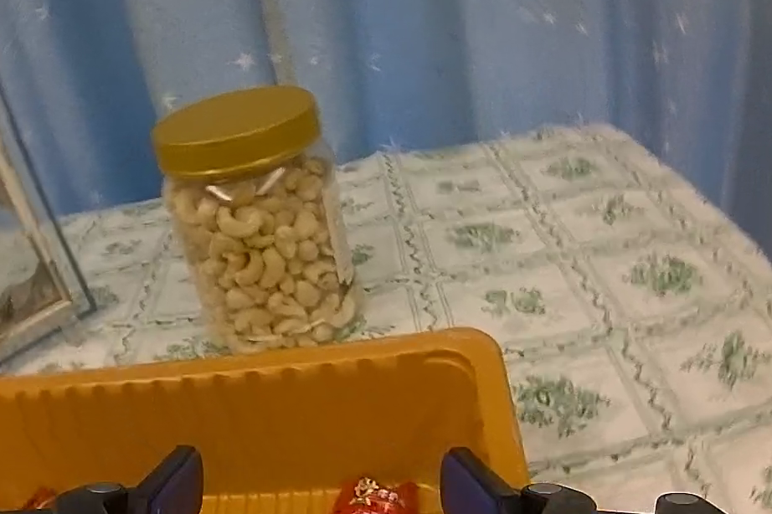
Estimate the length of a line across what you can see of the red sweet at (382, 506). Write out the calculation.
Actual size ≈ 3.5 cm
Edges: (335, 500), (417, 511)
Apparent size = sqrt((417 - 335)^2 + (511 - 500)^2) = 83 px
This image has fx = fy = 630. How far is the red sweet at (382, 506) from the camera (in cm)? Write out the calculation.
Depth = focal length * actual size / apparent size = 630 * 3.5 / 83 = 26.6 cm
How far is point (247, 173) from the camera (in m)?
0.32
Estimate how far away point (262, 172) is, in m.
0.32
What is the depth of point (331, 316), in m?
0.37
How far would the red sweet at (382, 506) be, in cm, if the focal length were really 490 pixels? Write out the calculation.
Depth = focal length * actual size / apparent size = 490 * 3.5 / 83 = 20.7 cm
